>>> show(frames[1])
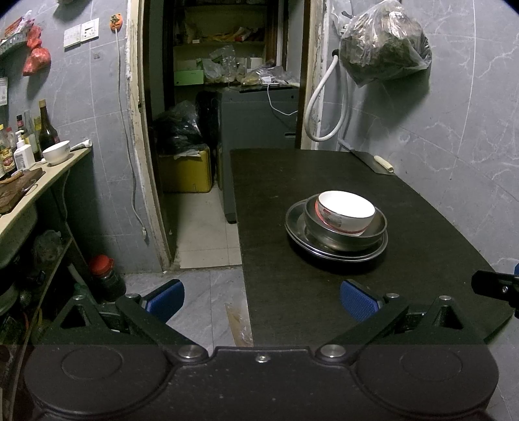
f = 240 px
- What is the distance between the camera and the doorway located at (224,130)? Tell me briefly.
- The camera is 126.8 cm from the doorway located at (224,130).
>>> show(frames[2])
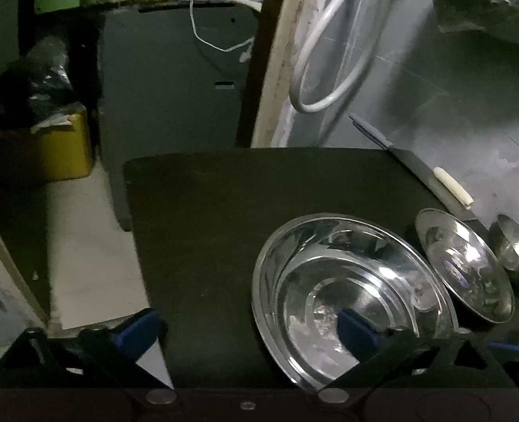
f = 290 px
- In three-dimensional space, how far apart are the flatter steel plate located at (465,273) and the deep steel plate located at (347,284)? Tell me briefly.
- I get 18.1 cm.
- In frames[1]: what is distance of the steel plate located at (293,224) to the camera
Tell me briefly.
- Looks like 37.4 cm.
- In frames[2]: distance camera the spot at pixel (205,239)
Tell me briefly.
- Approximately 23.1 cm.
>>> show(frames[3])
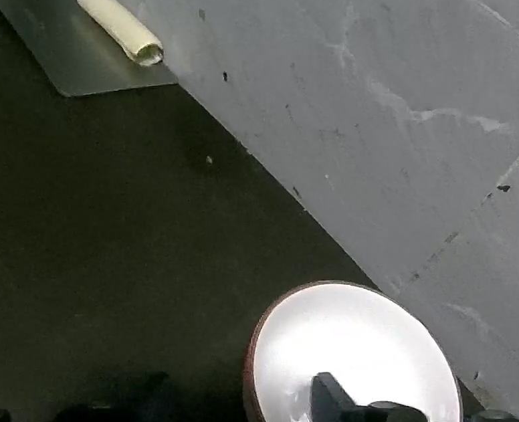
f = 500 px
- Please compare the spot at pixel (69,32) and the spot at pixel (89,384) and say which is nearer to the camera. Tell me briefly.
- It's the spot at pixel (89,384).
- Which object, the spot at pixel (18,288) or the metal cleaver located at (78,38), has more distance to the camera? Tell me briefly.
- The metal cleaver located at (78,38), I'd say.
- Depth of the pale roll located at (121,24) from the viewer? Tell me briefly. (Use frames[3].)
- It's about 31.3 cm away.
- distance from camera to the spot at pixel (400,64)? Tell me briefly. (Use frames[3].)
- Approximately 21.3 cm.
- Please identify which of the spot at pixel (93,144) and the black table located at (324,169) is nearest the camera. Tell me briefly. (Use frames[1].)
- The black table located at (324,169) is closer.
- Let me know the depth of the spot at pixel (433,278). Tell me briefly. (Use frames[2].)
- Estimated at 19.7 cm.
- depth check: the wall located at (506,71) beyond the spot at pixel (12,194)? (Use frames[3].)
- nope
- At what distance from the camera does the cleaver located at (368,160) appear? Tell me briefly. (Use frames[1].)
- The camera is 71.7 cm from the cleaver located at (368,160).
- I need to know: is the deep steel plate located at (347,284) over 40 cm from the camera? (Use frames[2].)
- nope
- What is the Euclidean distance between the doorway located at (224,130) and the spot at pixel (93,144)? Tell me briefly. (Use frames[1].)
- Looks like 70.8 cm.
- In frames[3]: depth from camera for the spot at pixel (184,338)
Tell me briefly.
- Around 19.8 cm.
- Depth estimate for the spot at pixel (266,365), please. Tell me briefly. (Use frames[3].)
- 16.4 cm.
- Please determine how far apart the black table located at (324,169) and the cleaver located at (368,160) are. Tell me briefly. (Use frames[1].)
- About 20.1 cm.
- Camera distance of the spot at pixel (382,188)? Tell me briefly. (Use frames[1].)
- 56.2 cm, roughly.
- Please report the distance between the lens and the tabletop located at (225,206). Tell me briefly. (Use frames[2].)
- Roughly 26.6 cm.
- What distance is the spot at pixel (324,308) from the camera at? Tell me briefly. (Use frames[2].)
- 19.1 cm or so.
